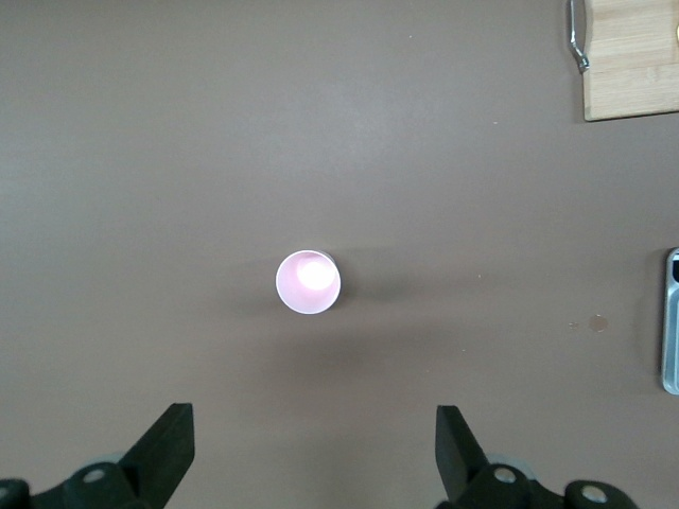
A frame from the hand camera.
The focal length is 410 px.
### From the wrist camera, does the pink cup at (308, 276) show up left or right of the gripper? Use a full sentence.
From the hand's current position, the pink cup at (308, 276) is to the left.

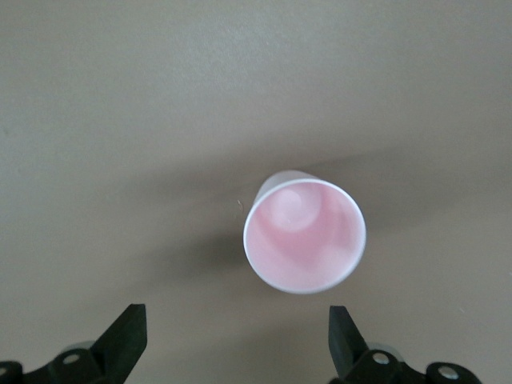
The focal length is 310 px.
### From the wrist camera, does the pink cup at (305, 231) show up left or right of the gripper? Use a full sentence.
From the hand's current position, the pink cup at (305, 231) is to the right.

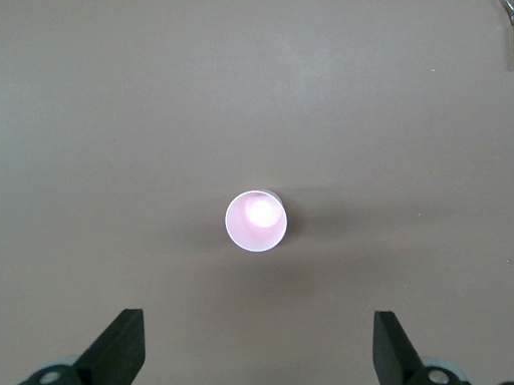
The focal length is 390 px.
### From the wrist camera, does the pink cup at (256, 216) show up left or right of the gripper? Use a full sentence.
From the hand's current position, the pink cup at (256, 216) is to the left.

